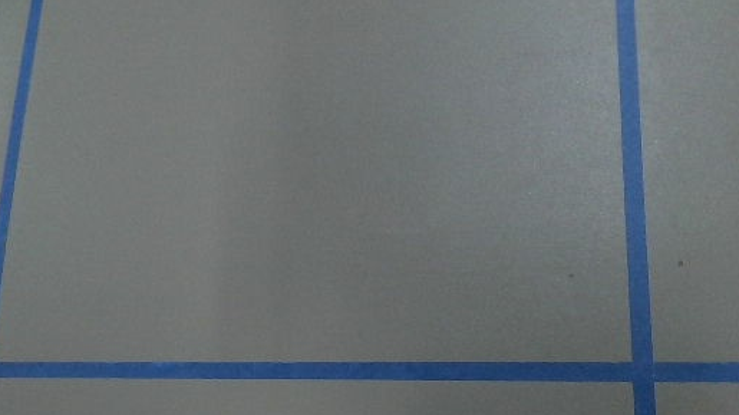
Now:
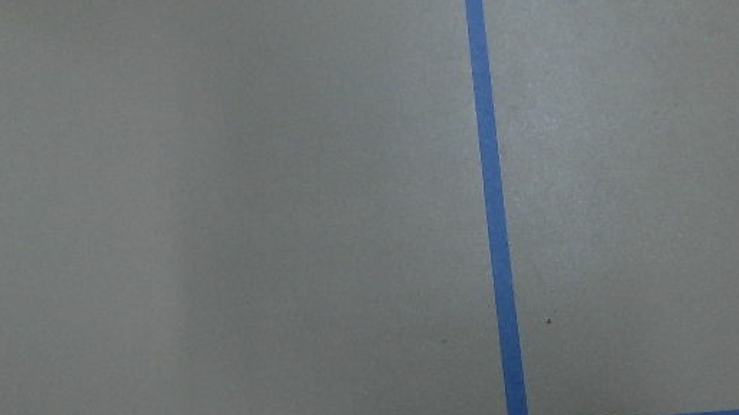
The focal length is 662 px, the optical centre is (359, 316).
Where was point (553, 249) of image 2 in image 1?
[689, 194]
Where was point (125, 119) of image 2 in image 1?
[265, 47]
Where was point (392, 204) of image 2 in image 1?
[526, 141]
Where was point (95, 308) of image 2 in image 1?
[228, 224]
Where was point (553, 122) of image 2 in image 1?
[697, 70]
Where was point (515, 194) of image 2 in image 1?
[653, 138]
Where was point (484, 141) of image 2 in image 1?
[624, 84]
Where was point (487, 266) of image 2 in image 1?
[619, 207]
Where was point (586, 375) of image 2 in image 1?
[714, 318]
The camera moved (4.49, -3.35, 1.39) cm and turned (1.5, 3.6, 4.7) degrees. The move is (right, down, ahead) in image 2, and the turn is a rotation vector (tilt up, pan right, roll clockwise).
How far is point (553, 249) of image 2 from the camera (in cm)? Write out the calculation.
In image 1: (689, 194)
Lens distortion: small
Without the rotation = (689, 194) rotated by (-1.5, -3.6, -4.7) degrees = (627, 191)
Shift in x = 627 - 553 = 74 px
Pixels from centre = 627 - 359 = 268 px
Depth = (focal length * move right - pixels from centre * move ahead) / shift = (662 * 4.49 - 268 * 1.39) / 74 = (2972.38 - 372.52) / 74 = 2599.86 / 74 = 35.1 cm
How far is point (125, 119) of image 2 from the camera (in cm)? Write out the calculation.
In image 1: (265, 47)
Lens distortion: small
Without the rotation = (265, 47) rotated by (-1.5, -3.6, -4.7) degrees = (202, 74)
Shift in x = 202 - 125 = 77 px
Pixels from centre = 202 - 359 = -157 px
Depth = (focal length * move right - pixels from centre * move ahead) / shift = (662 * 4.49 - (-157) * 1.39) / 77 = (2972.38 - (-218.23)) / 77 = 3190.61 / 77 = 41.4 cm
